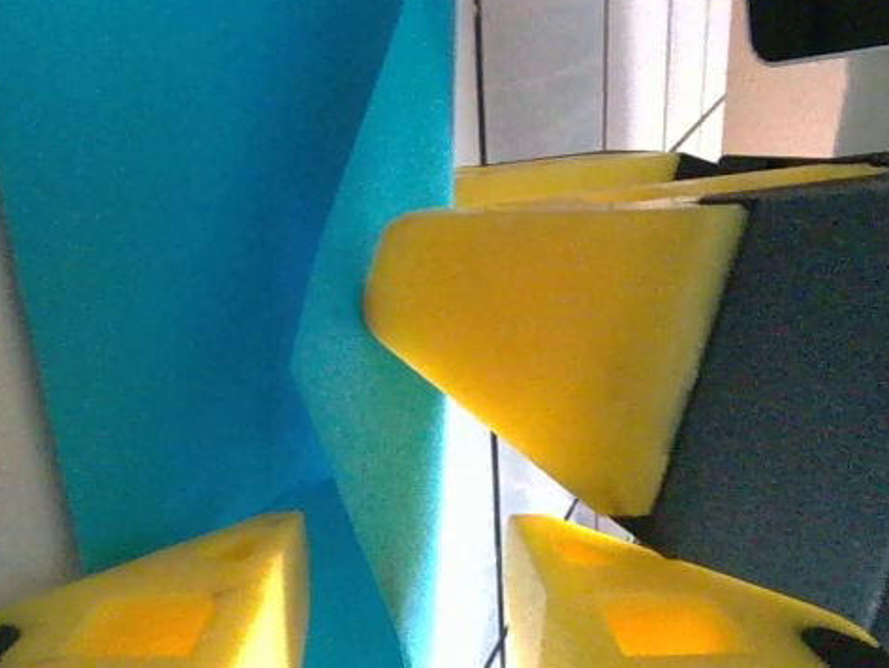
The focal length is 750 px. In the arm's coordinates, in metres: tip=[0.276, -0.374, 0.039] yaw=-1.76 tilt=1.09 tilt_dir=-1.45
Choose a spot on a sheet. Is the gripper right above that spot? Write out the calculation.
Sheet: at (171, 160)
Where the gripper would land: (246, 500)
Offset right in the image: about -0.009 m
Offset up in the image: about 0.048 m
Image right, in the arm's axes = (cos(yaw), sin(yaw)) = (cos(-1.76), sin(-1.76)) = (-0.188, -0.982)
Image up, in the arm's axes = (-sin(yaw), cos(yaw)) = (0.982, -0.188)
Move = offset right * image right + offset up * image up = -0.009 * (-0.188, -0.982) + 0.048 * (0.982, -0.188) = (0.049, 0.000) m
Target = tip + move = (0.276, -0.374) + (0.049, 0.000) = (0.325, -0.374) m
Length of the move = sqrt(0.049^2 + 0.000^2) = 0.049 m
Lined up (within 0.02 m)? 0.049 >= 0.02, so no
